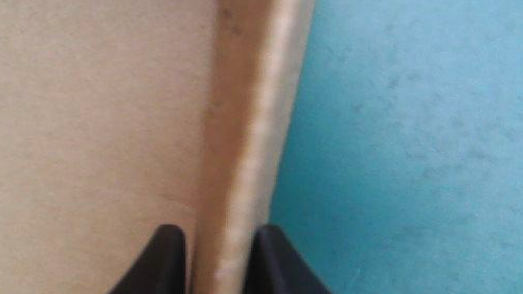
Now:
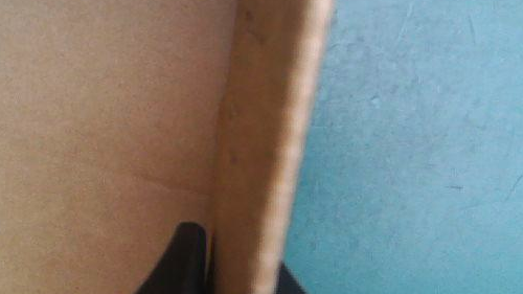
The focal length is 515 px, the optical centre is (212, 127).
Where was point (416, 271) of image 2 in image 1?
out of view
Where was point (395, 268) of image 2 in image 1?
out of view
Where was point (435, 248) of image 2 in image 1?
out of view
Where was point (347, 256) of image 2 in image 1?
out of view
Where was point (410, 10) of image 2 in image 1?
out of view
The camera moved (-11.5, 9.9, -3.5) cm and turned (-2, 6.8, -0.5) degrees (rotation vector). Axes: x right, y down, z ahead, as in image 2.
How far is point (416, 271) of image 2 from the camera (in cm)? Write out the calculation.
Match in image 1: out of view, so can't triangulate
Depth by eye ≈ 22.1 cm
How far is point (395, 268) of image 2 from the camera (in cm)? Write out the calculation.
Match in image 1: out of view, so can't triangulate
Depth by eye ≈ 22.2 cm
